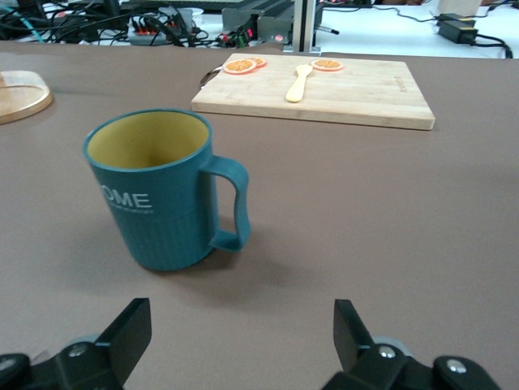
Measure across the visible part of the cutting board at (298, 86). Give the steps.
Actual span ≈ 32.5 cm
Edges: (212, 79), (423, 96)
Span in pixels = sqrt((423 - 212)^2 + (96 - 79)^2) = 212 px
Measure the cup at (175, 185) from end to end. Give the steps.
Actual span ≈ 12.1 cm
Edges: (141, 110), (207, 254)
Span in pixels = sqrt((207 - 141)^2 + (254 - 110)^2) = 158 px
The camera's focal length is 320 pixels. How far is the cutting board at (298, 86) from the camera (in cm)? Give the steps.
Distance = focal length * actual span / span in pixels = 320 * 32.5 / 212 = 49.1 cm
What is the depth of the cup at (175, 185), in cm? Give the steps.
Distance = focal length * actual span / span in pixels = 320 * 12.1 / 158 = 24.5 cm
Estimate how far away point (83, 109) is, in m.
0.470
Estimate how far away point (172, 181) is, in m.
0.190
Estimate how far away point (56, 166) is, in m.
0.353
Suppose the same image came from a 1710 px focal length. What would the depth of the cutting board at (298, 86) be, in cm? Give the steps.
Distance = focal length * actual span / span in pixels = 1710 * 32.5 / 212 = 262.1 cm
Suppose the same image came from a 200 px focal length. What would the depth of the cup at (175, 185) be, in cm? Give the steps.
Distance = focal length * actual span / span in pixels = 200 * 12.1 / 158 = 15.3 cm
